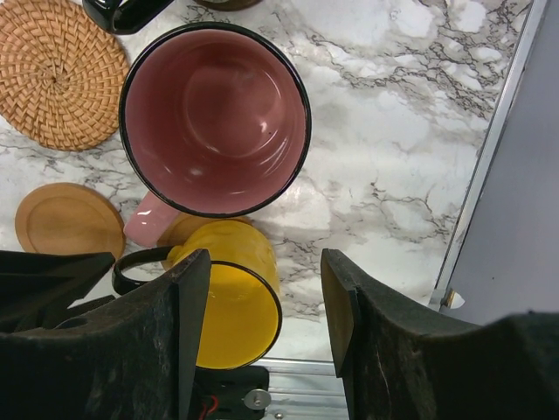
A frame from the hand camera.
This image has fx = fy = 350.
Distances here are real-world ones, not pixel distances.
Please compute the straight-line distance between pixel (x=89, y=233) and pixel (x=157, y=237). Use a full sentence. A straight line from pixel (x=89, y=233) to pixel (x=157, y=237) would be 145 mm long.
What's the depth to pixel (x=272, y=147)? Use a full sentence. The distance from the camera to pixel (x=272, y=147) comes out to 261 mm.
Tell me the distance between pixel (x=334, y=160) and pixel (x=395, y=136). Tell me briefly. The estimated distance from pixel (x=395, y=136) to pixel (x=334, y=160) is 55 mm.
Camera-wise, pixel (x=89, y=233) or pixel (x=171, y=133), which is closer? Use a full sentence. Measured from the camera, the closer of pixel (x=89, y=233) and pixel (x=171, y=133) is pixel (x=171, y=133).
